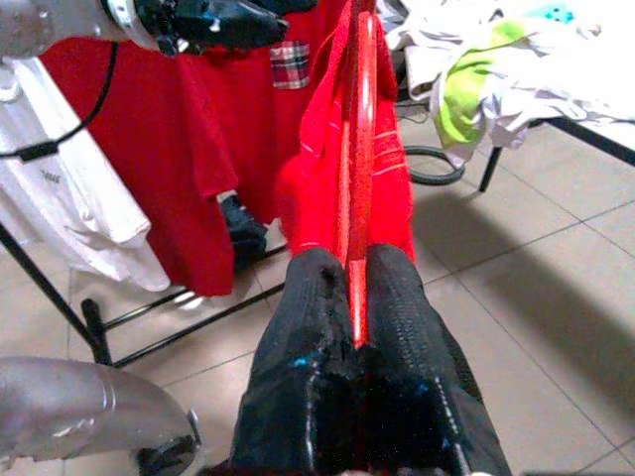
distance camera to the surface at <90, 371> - 45.4 cm
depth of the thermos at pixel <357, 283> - no thermos in view
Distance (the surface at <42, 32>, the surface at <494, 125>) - 51.6 cm
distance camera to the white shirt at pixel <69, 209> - 74.6 cm
